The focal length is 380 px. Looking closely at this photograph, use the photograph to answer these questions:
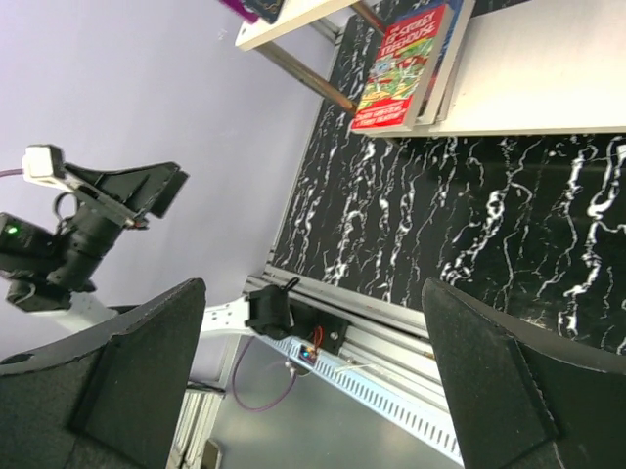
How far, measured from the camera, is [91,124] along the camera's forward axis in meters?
0.77

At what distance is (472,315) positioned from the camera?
4.09 inches

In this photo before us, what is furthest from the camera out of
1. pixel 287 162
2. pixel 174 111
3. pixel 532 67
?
pixel 287 162

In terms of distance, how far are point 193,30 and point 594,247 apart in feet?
2.89

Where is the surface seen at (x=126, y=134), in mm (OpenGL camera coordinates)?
(-405, 223, -809)

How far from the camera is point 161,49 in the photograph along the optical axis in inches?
32.65

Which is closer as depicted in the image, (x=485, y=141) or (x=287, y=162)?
(x=485, y=141)

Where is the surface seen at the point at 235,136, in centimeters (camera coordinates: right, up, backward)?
(-20.4, 25.6, -95.5)

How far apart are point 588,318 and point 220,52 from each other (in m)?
0.90

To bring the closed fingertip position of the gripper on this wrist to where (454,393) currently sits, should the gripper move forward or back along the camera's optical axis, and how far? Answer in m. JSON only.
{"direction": "back", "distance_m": 0.031}

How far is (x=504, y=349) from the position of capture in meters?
0.09

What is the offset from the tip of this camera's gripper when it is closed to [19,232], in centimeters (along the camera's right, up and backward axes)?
(-33.2, 2.7, -27.5)

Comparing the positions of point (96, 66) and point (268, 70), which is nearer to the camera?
point (96, 66)

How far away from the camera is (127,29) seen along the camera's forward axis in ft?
2.58

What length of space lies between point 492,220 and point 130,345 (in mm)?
551

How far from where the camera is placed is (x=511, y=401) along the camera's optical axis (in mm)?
83

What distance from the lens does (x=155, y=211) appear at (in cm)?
55.5

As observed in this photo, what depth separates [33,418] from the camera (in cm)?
6.1

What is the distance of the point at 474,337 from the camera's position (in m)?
0.10

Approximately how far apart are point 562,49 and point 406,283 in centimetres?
38.6

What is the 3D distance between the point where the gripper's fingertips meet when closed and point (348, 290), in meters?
0.59

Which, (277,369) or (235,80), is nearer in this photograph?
(277,369)

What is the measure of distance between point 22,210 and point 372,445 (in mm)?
757

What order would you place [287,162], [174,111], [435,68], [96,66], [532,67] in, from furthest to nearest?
1. [287,162]
2. [174,111]
3. [96,66]
4. [435,68]
5. [532,67]

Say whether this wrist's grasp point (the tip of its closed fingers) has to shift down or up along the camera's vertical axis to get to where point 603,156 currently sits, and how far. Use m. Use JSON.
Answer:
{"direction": "up", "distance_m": 0.120}

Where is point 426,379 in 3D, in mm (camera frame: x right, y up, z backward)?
(161, -206, -558)

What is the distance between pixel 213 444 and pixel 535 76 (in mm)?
979
